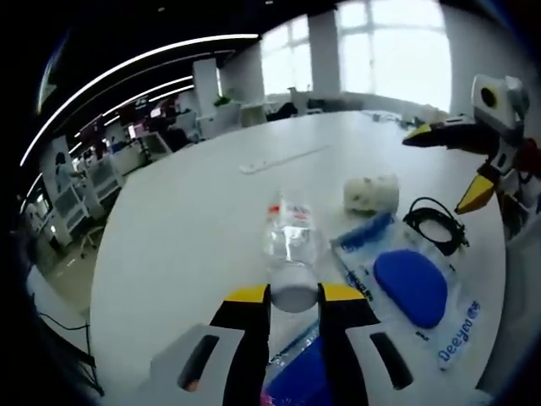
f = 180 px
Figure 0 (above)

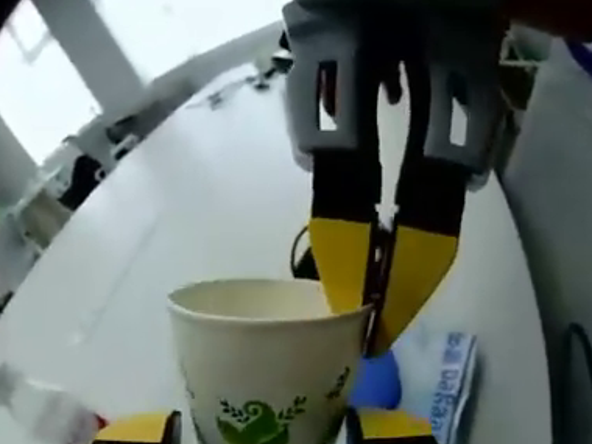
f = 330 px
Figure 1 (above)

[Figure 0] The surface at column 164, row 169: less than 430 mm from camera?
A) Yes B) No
B
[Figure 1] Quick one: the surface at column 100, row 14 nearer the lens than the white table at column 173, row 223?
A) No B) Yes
A
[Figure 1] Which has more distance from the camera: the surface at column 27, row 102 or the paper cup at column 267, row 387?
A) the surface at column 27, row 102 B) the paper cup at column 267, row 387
A
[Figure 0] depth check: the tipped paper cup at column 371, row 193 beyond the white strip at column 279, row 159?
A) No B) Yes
A
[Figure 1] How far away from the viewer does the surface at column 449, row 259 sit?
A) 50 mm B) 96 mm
B
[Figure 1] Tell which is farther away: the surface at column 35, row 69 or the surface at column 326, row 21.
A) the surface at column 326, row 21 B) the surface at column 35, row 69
B
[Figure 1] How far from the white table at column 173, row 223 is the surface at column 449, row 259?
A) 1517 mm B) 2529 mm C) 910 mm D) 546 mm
D
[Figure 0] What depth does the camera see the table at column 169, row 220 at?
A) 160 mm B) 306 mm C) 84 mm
B
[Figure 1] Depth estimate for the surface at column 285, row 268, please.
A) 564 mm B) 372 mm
B
